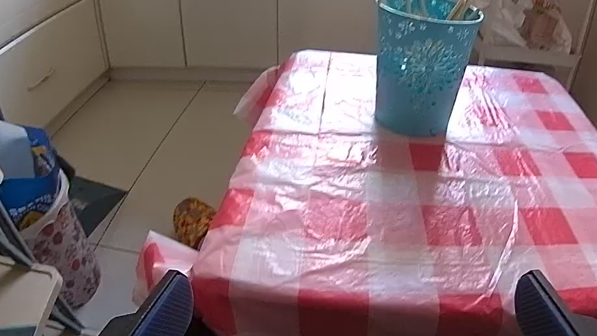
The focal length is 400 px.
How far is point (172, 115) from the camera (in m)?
1.333
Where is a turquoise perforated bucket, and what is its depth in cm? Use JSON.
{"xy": [422, 63], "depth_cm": 45.9}
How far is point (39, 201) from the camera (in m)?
0.560
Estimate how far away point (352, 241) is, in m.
0.368
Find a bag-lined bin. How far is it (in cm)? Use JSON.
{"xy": [47, 219], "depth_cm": 58.0}
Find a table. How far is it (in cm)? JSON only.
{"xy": [419, 219], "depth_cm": 40.0}
